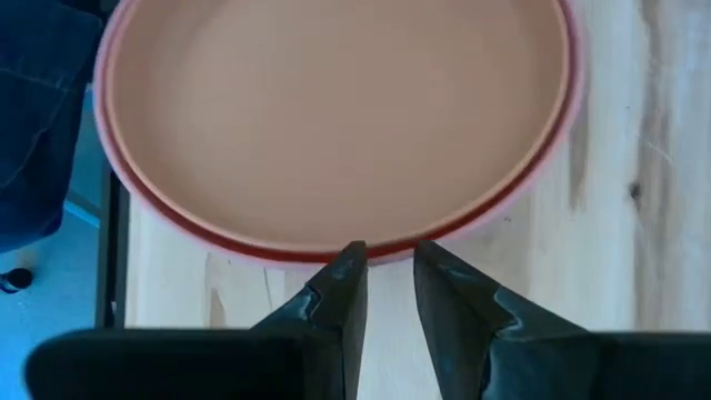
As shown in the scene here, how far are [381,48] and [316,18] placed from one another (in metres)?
0.039

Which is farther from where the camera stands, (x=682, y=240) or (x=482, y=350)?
(x=682, y=240)

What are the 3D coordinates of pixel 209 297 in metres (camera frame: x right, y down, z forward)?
(-0.082, 0.057, 0.205)

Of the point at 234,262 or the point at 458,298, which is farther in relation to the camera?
the point at 234,262

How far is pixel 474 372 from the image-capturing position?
0.068 metres

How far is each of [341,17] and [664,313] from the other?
0.224 meters

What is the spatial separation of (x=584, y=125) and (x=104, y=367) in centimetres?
21.5

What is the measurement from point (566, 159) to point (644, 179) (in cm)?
4.0

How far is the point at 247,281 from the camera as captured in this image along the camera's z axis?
0.203 meters

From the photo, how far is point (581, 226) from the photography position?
0.185m

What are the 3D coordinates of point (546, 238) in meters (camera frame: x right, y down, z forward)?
(0.100, 0.021, 0.186)

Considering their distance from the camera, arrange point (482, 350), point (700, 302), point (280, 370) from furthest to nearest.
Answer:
point (700, 302) > point (482, 350) > point (280, 370)

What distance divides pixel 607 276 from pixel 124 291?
0.267m

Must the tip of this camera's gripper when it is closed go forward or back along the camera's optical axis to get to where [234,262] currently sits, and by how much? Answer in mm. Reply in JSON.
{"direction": "forward", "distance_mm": 95}

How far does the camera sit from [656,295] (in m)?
0.180

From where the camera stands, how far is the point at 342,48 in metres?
0.184

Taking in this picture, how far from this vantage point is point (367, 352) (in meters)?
0.196

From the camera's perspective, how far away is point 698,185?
0.179 metres

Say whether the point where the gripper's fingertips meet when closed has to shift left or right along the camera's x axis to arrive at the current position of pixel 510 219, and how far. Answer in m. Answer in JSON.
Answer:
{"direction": "right", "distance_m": 0.072}

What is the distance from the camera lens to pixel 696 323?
0.178m

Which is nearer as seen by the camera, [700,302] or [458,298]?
[458,298]

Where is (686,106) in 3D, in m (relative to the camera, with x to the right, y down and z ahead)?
(0.168, -0.046, 0.180)

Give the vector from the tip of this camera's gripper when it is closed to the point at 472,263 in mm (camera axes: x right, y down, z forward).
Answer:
(53, 16, 81)

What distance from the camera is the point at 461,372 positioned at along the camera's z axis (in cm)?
7.4

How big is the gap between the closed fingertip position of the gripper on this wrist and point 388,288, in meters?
0.091

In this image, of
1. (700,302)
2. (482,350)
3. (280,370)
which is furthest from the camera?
(700,302)
